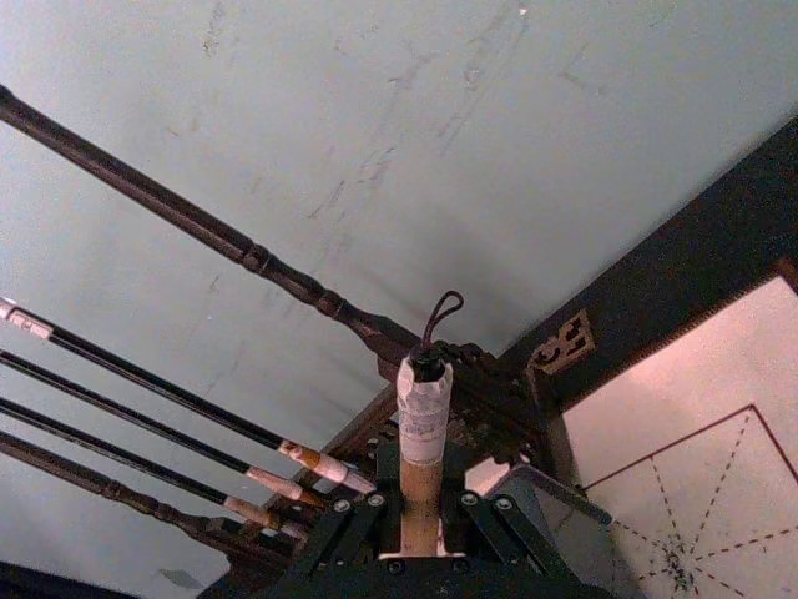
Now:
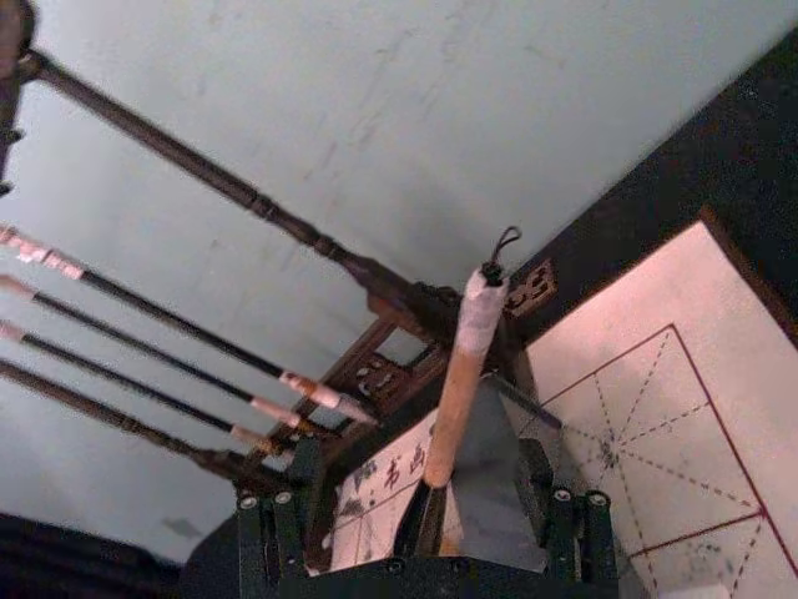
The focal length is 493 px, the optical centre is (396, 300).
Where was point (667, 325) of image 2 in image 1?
[746, 405]
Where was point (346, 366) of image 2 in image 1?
[352, 437]
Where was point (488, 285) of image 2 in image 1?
moved
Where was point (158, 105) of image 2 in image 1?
[149, 140]
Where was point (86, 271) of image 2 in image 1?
[56, 330]
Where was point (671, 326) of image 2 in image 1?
[751, 407]
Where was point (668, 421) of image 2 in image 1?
[761, 537]
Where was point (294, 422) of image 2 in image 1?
[296, 494]
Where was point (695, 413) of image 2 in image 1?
[796, 532]
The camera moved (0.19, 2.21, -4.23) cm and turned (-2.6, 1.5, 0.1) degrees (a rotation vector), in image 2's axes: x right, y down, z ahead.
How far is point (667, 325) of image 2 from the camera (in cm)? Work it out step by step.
In image 1: (746, 405)
Lens distortion: small
Corrected for the turn = (746, 405) rotated by (2.6, -1.5, -0.1) degrees = (724, 380)
Disparity in x = 724 - 667 = 57 px
Pixels from centre = 724 - 396 = 328 px
Depth = (focal length * move right - pixels from centre * move ahead) / disparity = (493 * 0.19 - 328 * (-4.23)) / 57 = (93.67 - (-1387.44)) / 57 = 1481.11 / 57 = 26.0 cm
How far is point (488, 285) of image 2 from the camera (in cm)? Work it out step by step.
In image 1: it moved, so can't triangulate
Depth ~ 17.7 cm
